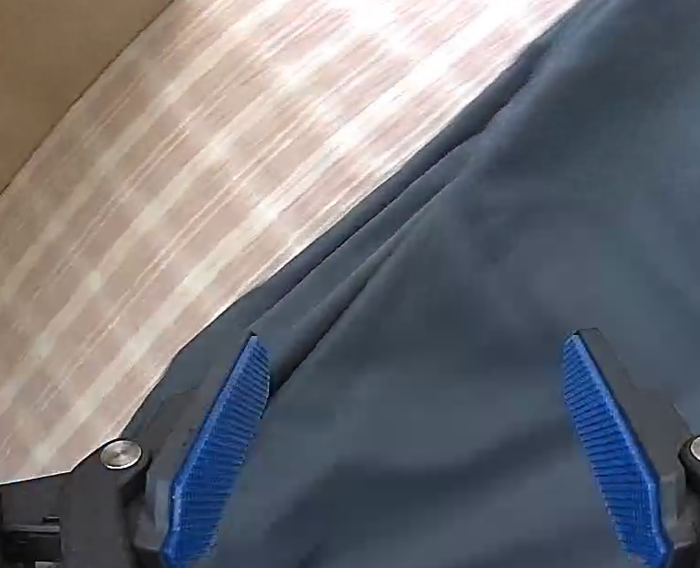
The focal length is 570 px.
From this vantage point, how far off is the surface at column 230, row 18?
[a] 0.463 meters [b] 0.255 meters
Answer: [b] 0.255 meters
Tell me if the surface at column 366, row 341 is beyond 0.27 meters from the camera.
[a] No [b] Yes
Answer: [a] No
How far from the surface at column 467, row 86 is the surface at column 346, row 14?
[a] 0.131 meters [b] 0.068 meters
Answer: [b] 0.068 meters
